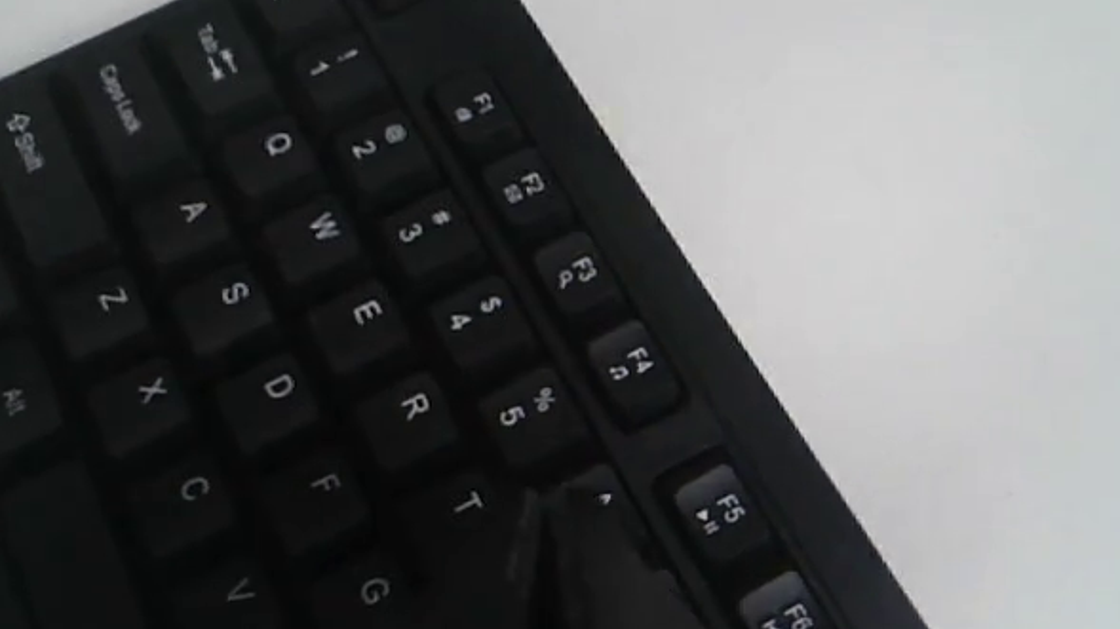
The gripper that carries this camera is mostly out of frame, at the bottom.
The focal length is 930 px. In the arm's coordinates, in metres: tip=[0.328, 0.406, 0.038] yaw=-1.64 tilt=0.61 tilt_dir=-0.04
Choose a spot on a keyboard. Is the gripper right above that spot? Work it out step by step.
Keyboard: pixel (301, 270)
Spot straight below the gripper: (539, 602)
Offset right in the picture ≈ -0.043 m
Offset up in the picture ≈ 0.055 m
Picture right, in the arm's axes = (cos(yaw), sin(yaw)) = (cos(-1.64), sin(-1.64)) = (-0.069, -0.998)
Picture up, in the arm's axes = (-sin(yaw), cos(yaw)) = (0.998, -0.069)
Move = offset right × picture right + offset up × picture up = -0.043 × (-0.069, -0.998) + 0.055 × (0.998, -0.069) = (0.058, 0.039) m
New position = tip + move = (0.328, 0.406) + (0.058, 0.039) = (0.386, 0.445) m
Distance to move = √(0.058² + 0.039²) = 0.070 m
Lined up (within 0.02 m)? 0.070 ≥ 0.02, so no
